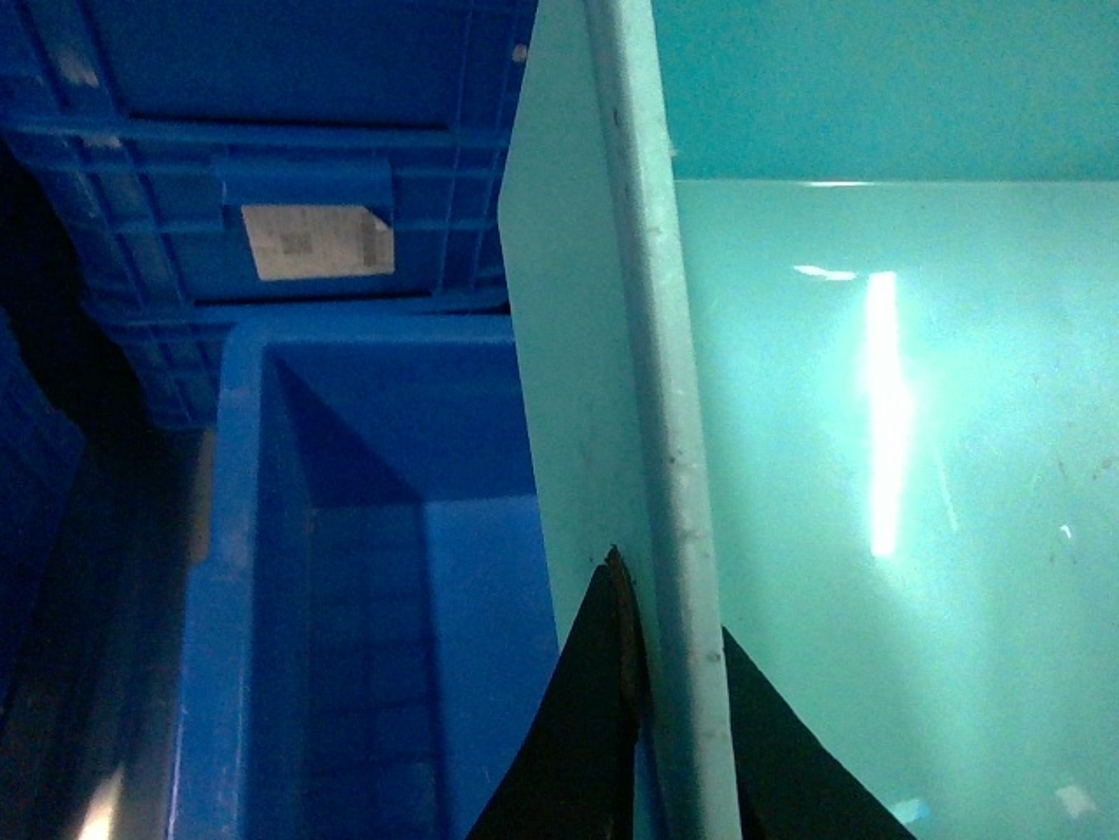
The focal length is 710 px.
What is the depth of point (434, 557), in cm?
45.6
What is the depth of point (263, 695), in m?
0.259
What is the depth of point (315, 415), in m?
0.361
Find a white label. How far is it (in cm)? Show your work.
Position in the image: (301, 244)
Opposite edges: (250, 243), (394, 243)
Apparent size = 394 - 250 = 144 px
Real size: about 9.3 cm
Distance = focal length * real size / apparent size = 710 * 9.3 / 144 = 45.9 cm
